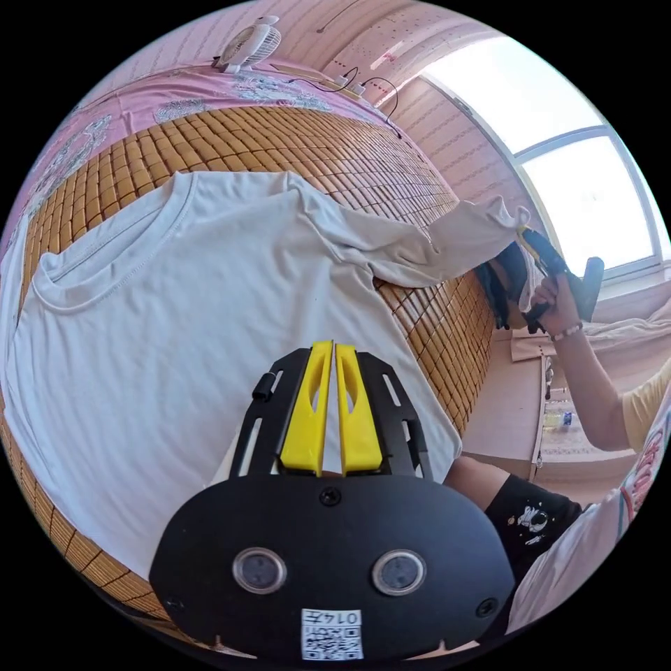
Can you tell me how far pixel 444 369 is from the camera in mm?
326

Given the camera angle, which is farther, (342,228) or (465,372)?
(465,372)

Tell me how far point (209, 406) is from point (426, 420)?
0.287m

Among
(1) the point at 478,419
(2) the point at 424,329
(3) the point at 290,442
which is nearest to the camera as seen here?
(3) the point at 290,442

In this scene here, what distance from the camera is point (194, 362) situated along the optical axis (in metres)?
0.143

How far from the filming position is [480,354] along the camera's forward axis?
17.03 inches

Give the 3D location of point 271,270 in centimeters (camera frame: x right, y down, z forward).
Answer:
(-6.9, -7.4, 18.8)

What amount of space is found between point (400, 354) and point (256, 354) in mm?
182

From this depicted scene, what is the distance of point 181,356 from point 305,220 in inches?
7.93

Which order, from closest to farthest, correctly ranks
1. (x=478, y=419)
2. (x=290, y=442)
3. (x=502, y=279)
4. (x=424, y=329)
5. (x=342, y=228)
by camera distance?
1. (x=290, y=442)
2. (x=342, y=228)
3. (x=424, y=329)
4. (x=502, y=279)
5. (x=478, y=419)

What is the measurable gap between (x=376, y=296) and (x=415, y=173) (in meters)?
0.565

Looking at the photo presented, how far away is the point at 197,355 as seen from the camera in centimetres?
14.5

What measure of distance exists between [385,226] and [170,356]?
12.19 inches

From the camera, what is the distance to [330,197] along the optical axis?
0.252m

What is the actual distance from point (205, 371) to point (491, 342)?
67.2 centimetres

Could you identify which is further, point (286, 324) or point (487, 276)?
point (487, 276)

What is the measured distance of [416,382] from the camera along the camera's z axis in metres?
0.270

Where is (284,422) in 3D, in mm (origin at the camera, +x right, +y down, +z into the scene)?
(-21, 31, 71)

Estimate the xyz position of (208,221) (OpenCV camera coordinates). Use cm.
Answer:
(-13.8, -12.8, 15.7)

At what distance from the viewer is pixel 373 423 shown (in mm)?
73

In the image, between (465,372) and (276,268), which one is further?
(465,372)

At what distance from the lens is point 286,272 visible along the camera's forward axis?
0.196 m

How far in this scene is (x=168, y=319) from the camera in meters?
0.135
